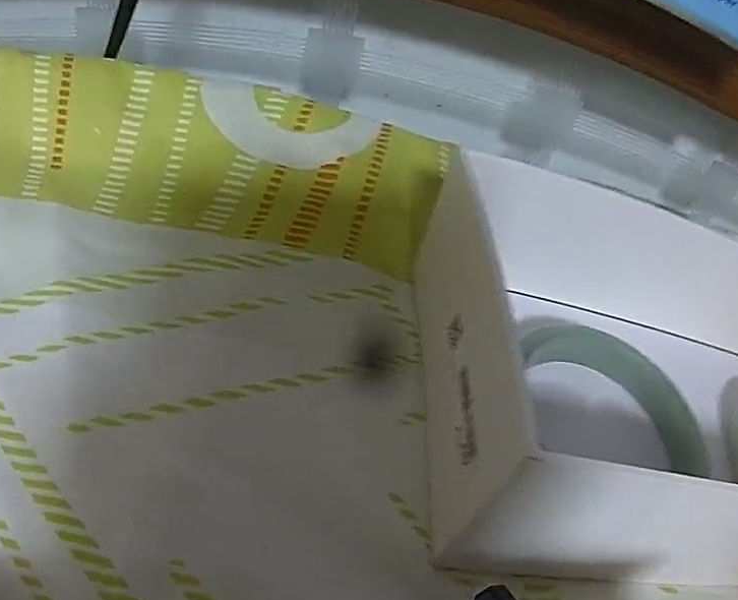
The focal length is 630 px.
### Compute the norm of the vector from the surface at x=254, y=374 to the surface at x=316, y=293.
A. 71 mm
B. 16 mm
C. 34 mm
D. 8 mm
C.

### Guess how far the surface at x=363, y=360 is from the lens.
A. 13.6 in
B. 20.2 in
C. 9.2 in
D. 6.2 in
D.

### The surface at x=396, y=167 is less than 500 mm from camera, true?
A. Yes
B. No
A.

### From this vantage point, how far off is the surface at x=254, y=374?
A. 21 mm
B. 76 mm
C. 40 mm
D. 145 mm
D.

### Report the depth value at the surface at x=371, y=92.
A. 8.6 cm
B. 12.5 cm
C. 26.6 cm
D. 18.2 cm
C.

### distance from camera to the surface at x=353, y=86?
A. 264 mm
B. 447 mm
A.

